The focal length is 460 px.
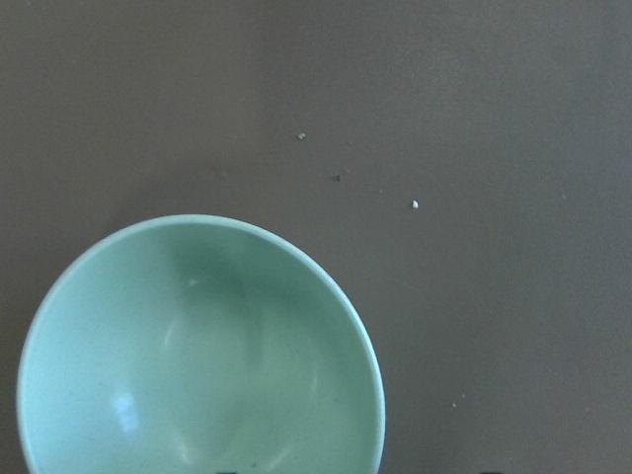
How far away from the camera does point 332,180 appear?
210 mm

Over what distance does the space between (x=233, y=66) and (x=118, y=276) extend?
110 mm

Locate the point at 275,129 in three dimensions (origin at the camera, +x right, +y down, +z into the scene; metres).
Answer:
(-0.020, -0.049, 0.213)

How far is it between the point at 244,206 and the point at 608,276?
0.163 metres

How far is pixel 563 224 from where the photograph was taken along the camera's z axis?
19.7 centimetres

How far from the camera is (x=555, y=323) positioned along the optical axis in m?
0.197

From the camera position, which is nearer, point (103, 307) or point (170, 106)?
point (103, 307)

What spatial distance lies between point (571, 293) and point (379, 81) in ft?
0.411

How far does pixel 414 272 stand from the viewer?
20.5 cm

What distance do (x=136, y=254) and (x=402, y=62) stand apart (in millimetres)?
141

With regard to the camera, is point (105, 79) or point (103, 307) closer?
point (103, 307)

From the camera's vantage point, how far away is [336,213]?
0.210 meters

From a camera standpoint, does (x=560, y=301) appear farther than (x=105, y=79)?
No

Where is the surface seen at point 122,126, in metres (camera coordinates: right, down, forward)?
(-0.095, -0.053, 0.223)

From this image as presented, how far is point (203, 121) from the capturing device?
218 mm

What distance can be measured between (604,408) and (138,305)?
0.673 ft

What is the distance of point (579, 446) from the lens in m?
0.195

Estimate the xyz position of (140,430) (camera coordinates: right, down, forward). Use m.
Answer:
(-0.081, 0.089, 0.208)

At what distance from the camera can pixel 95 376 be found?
196 mm

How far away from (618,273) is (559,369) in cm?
4.8

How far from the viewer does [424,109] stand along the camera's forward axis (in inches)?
8.06
